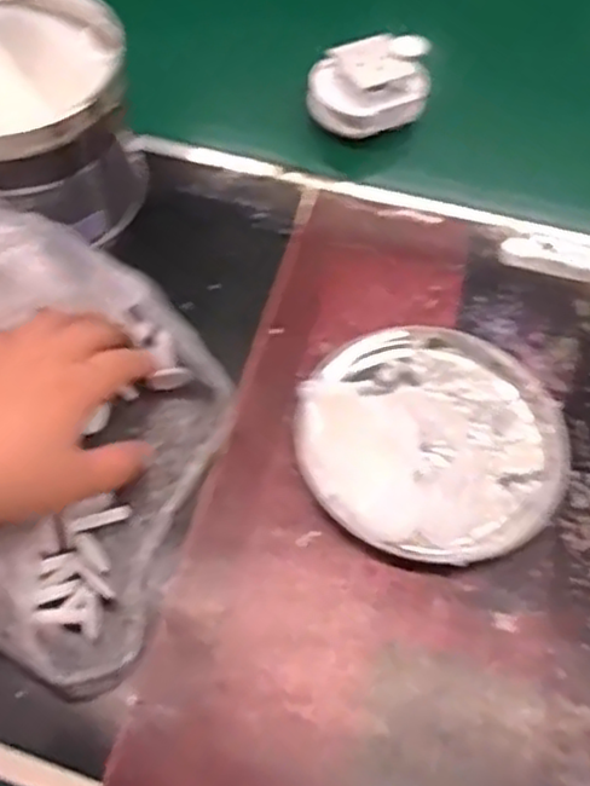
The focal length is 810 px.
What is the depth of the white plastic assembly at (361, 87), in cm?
53.7
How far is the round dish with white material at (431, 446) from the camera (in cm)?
40.8
